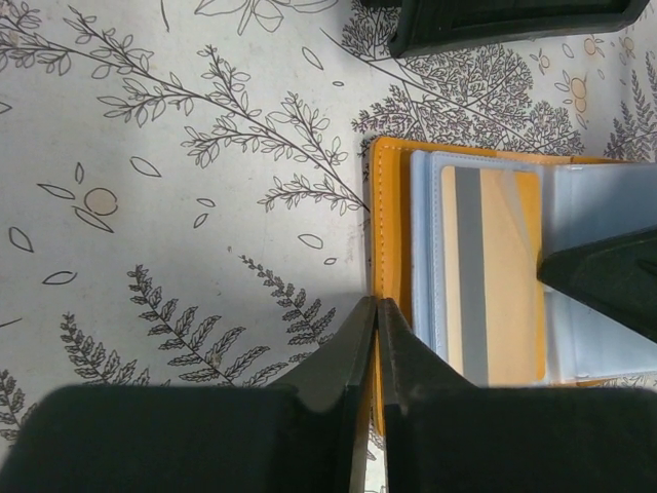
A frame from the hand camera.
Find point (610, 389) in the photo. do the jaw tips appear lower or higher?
Higher

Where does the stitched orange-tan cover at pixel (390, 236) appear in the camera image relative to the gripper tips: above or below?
Above

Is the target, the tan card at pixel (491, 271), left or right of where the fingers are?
Right

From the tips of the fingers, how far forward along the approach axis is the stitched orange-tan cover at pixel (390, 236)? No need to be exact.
20 mm

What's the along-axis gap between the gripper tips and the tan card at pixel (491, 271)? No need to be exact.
18 mm

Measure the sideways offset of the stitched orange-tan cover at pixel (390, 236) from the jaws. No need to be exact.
4 mm to the right

